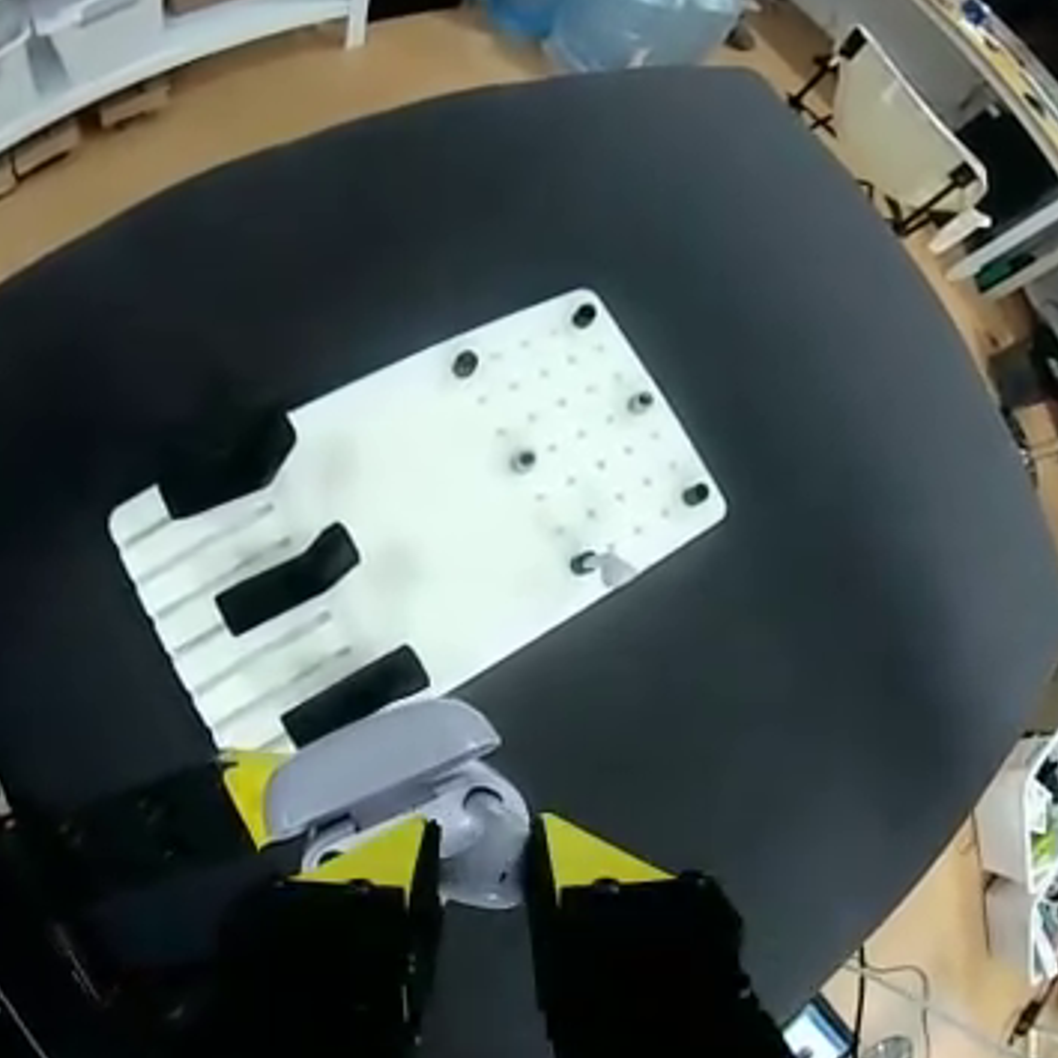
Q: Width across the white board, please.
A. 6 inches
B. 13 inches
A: A
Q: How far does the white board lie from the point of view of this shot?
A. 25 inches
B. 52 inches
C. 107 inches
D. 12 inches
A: D
